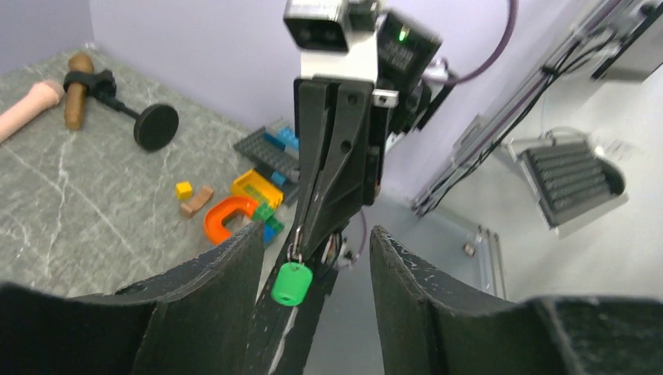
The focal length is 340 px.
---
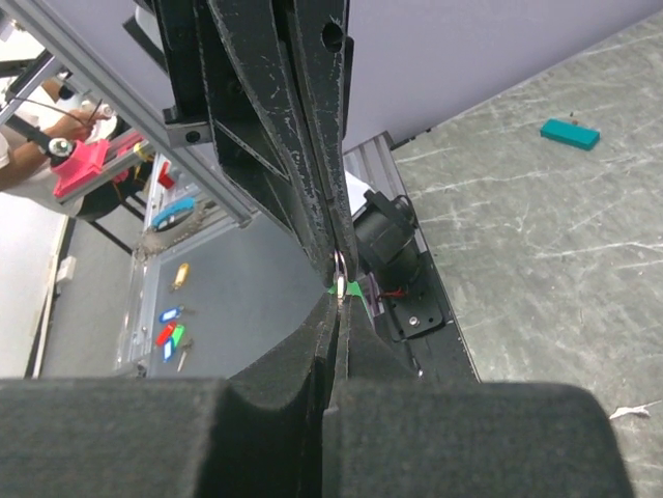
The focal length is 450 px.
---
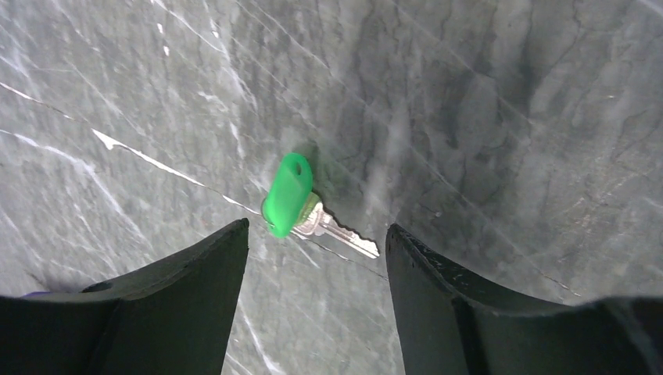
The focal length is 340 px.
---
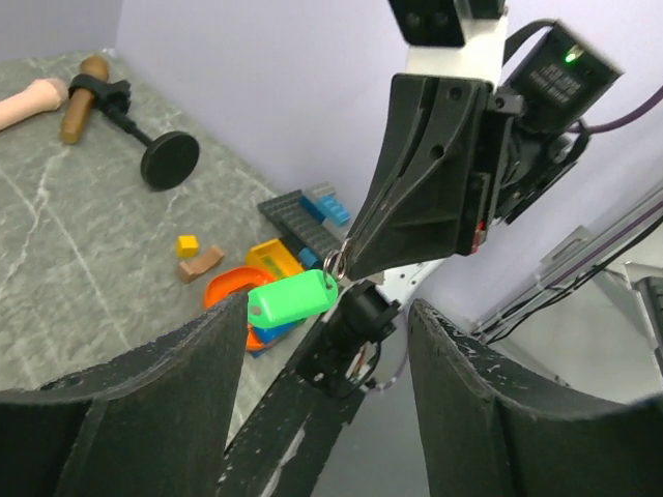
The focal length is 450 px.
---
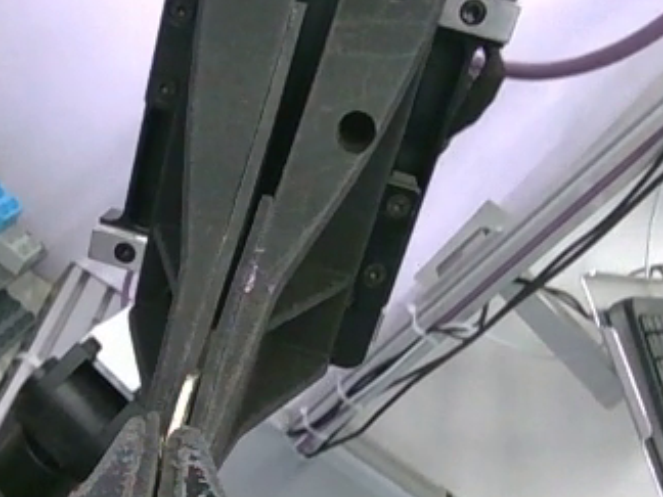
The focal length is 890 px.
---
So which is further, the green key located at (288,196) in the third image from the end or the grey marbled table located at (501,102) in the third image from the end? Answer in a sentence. Of the two, the green key located at (288,196) in the third image from the end and the grey marbled table located at (501,102) in the third image from the end, the farther is the green key.
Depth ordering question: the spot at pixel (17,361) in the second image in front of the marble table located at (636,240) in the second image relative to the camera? no
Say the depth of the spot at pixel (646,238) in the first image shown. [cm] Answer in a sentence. The camera is separated from the spot at pixel (646,238) in the first image shown by 108.3 centimetres.
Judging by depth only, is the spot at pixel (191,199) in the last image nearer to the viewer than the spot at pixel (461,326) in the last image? yes
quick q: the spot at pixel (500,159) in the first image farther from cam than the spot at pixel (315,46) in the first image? yes
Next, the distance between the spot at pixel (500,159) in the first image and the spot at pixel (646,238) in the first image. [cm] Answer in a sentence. The Euclidean distance from the spot at pixel (500,159) in the first image to the spot at pixel (646,238) in the first image measures 71.1 centimetres.
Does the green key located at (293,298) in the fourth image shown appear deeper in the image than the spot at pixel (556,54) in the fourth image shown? no
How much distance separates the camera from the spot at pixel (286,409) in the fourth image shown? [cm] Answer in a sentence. The spot at pixel (286,409) in the fourth image shown appears at a camera distance of 61.9 centimetres.
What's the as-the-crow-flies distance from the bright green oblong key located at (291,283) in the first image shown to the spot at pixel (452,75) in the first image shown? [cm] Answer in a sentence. Going straight from the bright green oblong key located at (291,283) in the first image shown to the spot at pixel (452,75) in the first image shown covers 49.7 centimetres.
